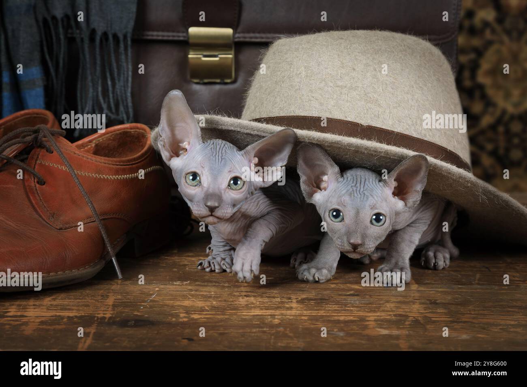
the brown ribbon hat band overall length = 17.1cm
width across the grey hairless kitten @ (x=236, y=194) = 11.5cm
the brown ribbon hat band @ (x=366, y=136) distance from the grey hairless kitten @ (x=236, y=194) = 11.2cm
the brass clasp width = 4.7cm
